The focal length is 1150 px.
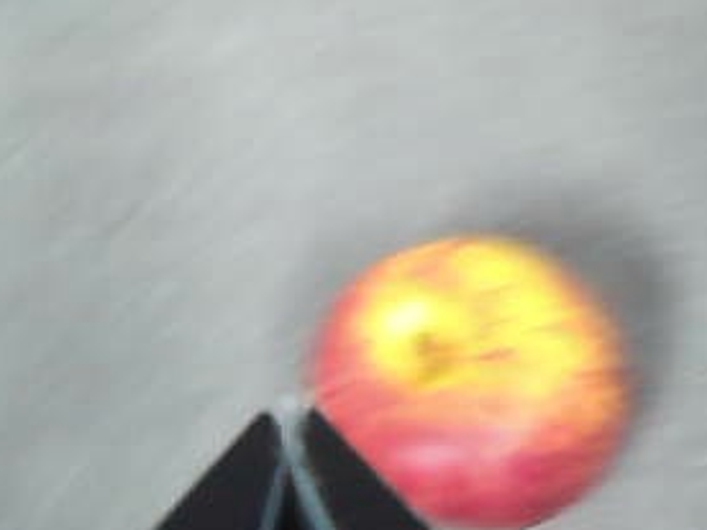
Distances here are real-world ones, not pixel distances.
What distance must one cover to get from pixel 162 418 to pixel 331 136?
0.107 m

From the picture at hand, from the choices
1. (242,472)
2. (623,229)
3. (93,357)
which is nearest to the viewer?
(242,472)

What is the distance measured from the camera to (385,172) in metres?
0.366

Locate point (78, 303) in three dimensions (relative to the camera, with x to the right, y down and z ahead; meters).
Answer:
(-0.095, 0.013, 0.396)

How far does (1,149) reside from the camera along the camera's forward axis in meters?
0.432

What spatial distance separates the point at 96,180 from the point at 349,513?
0.325 metres

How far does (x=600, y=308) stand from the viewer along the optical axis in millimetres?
328

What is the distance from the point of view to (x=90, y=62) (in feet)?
1.402

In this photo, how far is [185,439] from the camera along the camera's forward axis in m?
0.365

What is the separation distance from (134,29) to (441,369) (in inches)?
8.21

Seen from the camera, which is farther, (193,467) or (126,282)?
(126,282)

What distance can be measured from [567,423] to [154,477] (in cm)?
14.7

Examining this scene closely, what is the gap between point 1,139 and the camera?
17.05 inches

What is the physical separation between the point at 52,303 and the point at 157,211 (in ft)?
0.164

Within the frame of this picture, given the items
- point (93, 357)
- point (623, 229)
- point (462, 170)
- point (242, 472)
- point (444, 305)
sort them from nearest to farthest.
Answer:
point (242, 472)
point (444, 305)
point (623, 229)
point (462, 170)
point (93, 357)

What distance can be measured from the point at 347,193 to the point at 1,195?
141mm

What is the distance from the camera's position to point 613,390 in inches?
11.23

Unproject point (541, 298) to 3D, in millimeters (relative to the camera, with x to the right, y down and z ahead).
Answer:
(46, 8, 286)

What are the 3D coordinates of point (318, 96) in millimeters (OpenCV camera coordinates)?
(-12, -57, 384)

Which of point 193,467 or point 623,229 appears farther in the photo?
point 193,467

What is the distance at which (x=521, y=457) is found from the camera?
0.275 metres

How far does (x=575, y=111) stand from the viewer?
0.347 metres

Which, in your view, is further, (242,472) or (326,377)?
(326,377)
